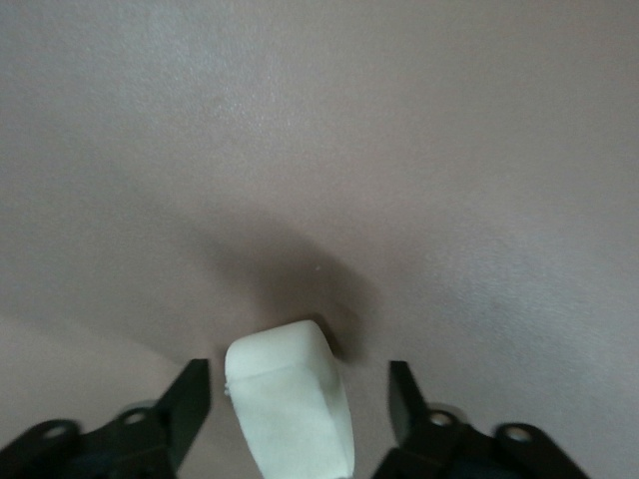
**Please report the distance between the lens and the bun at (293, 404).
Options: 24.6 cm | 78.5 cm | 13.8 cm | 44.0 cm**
13.8 cm

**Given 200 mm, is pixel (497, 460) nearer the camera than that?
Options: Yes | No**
Yes

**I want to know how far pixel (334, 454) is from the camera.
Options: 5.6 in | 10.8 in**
5.6 in

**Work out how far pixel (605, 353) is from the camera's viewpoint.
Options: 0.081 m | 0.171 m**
0.171 m

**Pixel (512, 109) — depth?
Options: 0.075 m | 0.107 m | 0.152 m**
0.152 m

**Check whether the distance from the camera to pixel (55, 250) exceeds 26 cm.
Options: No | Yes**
No

